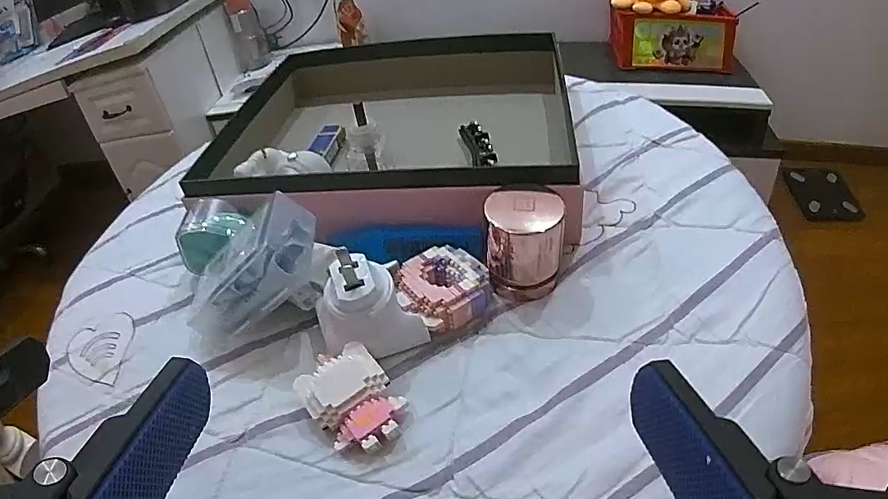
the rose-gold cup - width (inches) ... 1.6
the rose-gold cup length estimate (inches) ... 2.5
